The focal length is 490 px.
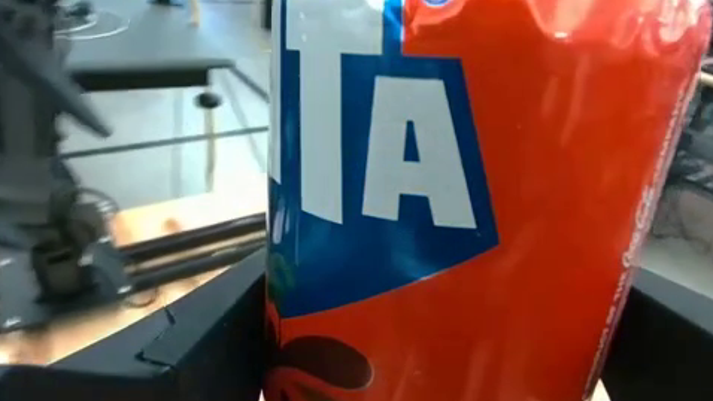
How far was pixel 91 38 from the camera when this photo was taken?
37.45 inches

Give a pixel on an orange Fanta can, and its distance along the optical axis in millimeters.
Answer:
(451, 179), 59 millimeters

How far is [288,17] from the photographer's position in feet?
0.213

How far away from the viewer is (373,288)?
0.218 ft

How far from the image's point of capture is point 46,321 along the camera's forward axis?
1.758ft

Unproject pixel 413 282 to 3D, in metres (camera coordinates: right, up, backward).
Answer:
(0.008, -0.011, -0.064)

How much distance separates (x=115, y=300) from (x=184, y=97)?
2838 millimetres

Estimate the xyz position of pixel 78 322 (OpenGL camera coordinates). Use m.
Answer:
(-0.309, -0.136, -0.559)

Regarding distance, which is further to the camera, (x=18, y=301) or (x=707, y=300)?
(x=18, y=301)

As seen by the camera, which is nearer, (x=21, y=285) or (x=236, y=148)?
(x=21, y=285)

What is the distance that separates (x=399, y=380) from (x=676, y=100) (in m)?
0.054

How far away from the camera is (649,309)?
7.6 cm

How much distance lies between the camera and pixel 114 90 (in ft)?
2.914

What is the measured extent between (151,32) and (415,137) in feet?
3.731

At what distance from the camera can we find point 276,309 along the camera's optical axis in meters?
0.078

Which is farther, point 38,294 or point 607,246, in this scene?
point 38,294

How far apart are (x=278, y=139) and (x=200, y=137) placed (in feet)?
9.114

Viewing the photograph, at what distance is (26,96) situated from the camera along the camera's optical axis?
1.508 ft
